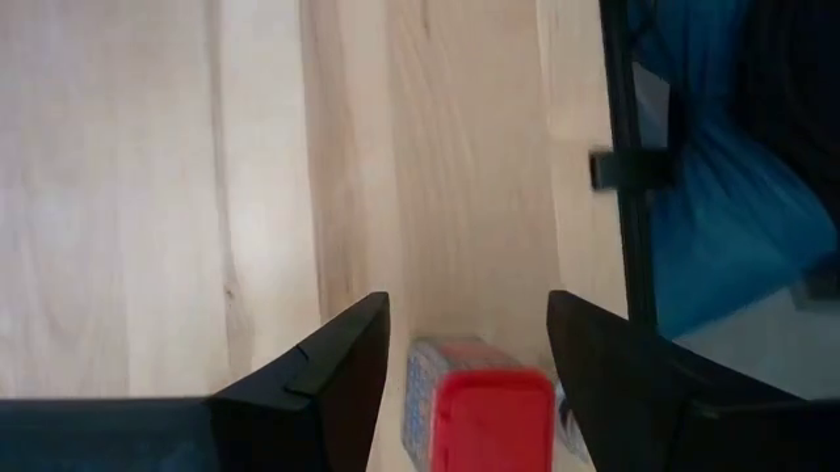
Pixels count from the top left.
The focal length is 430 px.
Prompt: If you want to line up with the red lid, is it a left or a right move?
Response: Right

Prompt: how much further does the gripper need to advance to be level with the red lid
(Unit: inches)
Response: 1.2in

